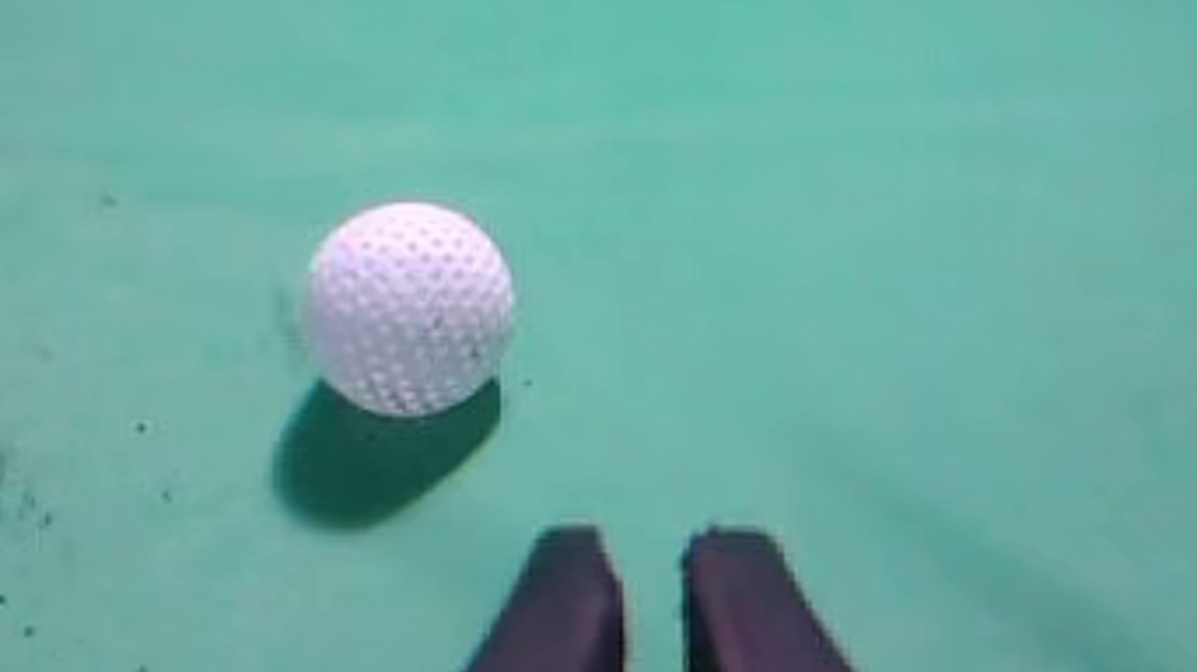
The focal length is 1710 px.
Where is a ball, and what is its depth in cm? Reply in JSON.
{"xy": [407, 313], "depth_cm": 30.7}
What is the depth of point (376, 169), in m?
0.40
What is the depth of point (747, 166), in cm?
38.0
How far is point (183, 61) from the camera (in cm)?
44.1
